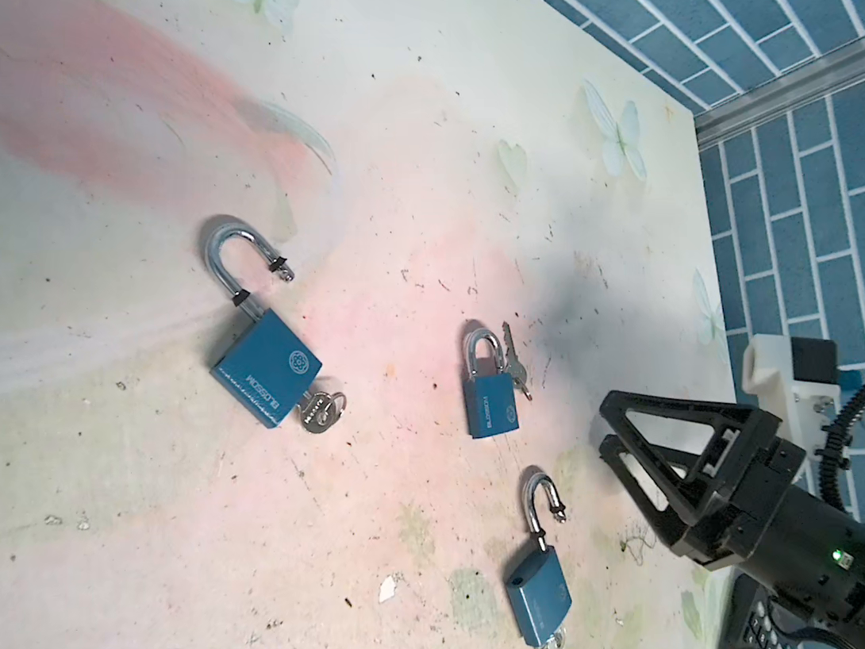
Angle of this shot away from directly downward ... 43 degrees
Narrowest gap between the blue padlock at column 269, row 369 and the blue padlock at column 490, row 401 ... 106 mm
